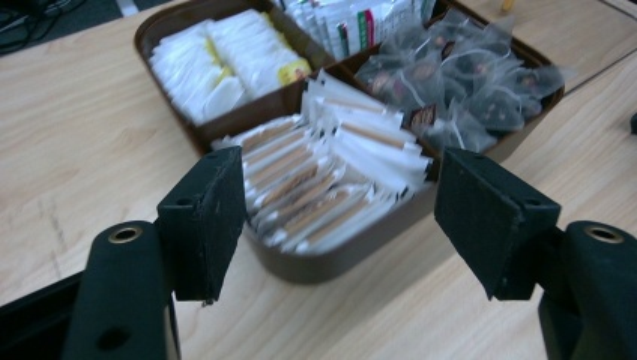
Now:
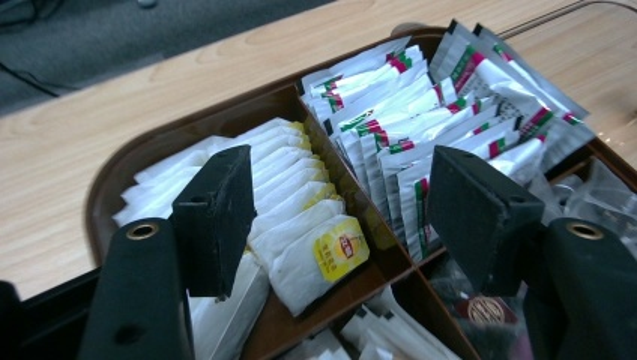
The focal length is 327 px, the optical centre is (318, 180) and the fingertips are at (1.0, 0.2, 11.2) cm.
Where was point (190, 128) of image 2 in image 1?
[189, 14]
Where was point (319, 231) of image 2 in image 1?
[281, 65]
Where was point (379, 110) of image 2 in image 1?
out of view
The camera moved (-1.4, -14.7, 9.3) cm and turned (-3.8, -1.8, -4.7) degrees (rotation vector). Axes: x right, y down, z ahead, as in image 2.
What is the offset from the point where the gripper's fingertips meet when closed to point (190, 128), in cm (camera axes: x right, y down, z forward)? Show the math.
In image 1: (189, 14)
Lens distortion: small
Without the rotation = (189, 14) rotated by (3.8, 1.8, 4.7) degrees = (211, -22)
Parallax in y = -22 - 128 = -150 px
Pixels from centre = -22 - 180 = -202 px
Depth = (focal length · move down - pixels from centre · move ahead) / parallax = (327 · (-14.7) - (-202) · 9.3) / (-150) = (-4806.9 - (-1878.6)) / (-150) = -2928.3 / (-150) = 19.5 cm
Right of the camera = (x - centre x) · depth / focal length = (190 - 318) · 19.5 / 327 = -7.6 cm
Down from the camera = (y - centre y) · depth / focal length = (128 - 180) · 19.5 / 327 = -3.1 cm
From the fingertips = (right, down, depth) - fingertips = (-7.6, -3.1, 19.5) - (1.0, 0.2, 11.2) = (-8.6, -3.3, 8.3) cm
Between the fingers? no
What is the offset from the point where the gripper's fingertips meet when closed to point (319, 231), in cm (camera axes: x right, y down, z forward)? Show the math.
In image 1: (281, 65)
Lens distortion: small
Without the rotation = (281, 65) rotated by (3.8, 1.8, 4.7) degrees = (301, 38)
Parallax in y = 38 - 231 = -193 px
Pixels from centre = 38 - 180 = -142 px
Depth = (focal length · move down - pixels from centre · move ahead) / parallax = (327 · (-14.7) - (-142) · 9.3) / (-193) = (-4806.9 - (-1320.6)) / (-193) = -3486.3 / (-193) = 18.1 cm
Right of the camera = (x - centre x) · depth / focal length = (319 - 318) · 18.1 / 327 = 0.1 cm
Down from the camera = (y - centre y) · depth / focal length = (231 - 180) · 18.1 / 327 = 2.8 cm
From the fingertips = (right, down, depth) - fingertips = (0.1, 2.8, 18.1) - (1.0, 0.2, 11.2) = (-0.9, 2.6, 6.9) cm
Between the fingers? no
